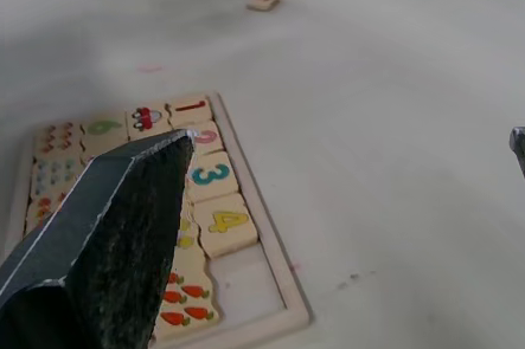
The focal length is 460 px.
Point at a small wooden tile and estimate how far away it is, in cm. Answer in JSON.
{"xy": [228, 228], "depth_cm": 23.5}
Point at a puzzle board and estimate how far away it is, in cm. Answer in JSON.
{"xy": [232, 297], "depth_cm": 20.7}
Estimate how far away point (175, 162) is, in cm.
9.3
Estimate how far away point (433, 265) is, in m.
0.220
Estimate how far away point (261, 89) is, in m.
0.349
